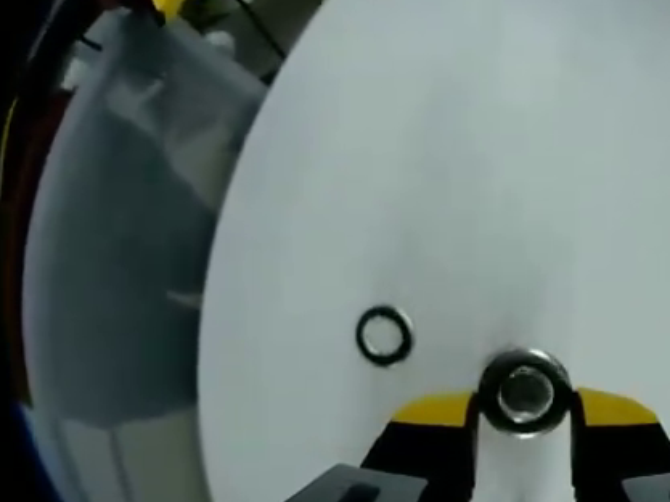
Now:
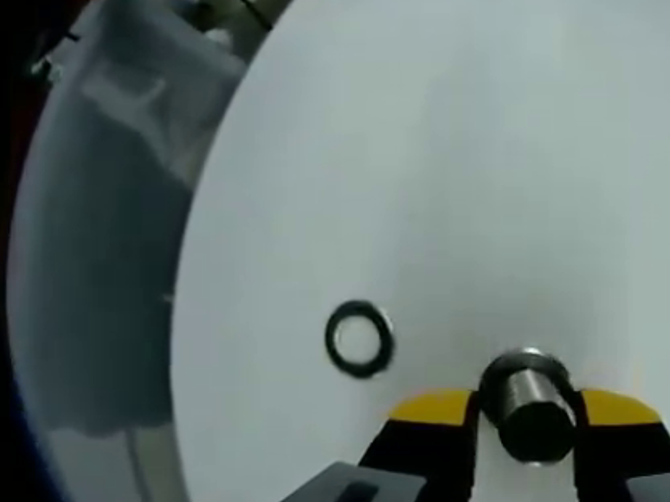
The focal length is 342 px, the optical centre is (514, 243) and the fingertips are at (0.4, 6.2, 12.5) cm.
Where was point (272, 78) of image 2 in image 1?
[291, 99]
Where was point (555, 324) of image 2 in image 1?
[550, 329]
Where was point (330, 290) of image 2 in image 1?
[346, 297]
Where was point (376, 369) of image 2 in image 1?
[396, 359]
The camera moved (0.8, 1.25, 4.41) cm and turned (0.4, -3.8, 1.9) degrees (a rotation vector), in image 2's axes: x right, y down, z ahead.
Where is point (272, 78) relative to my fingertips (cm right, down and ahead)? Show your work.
Match in image 1: (291, 99)
Lens distortion: too large to triangulate
Estimated depth ≈ 17.2 cm
Right of the camera ≈ -16.8 cm
Down from the camera ≈ -11.5 cm
Offset = (right, down, depth) - fingertips = (-16.8, -11.5, 17.2) - (0.4, 6.2, 12.5) = (-17.2, -17.7, 4.7) cm
If I closed now, would that point be between the fingertips? no
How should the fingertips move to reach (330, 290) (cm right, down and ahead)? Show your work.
Match in image 1: (346, 297)
Lens distortion: too large to triangulate
Estimated depth ≈ 14.0 cm
Right of the camera ≈ -8.5 cm
Down from the camera ≈ 2.2 cm
Offset = (right, down, depth) - fingertips = (-8.5, 2.2, 14.0) - (0.4, 6.2, 12.5) = (-8.9, -4.0, 1.5) cm
If I closed now, would that point be between the fingertips? no
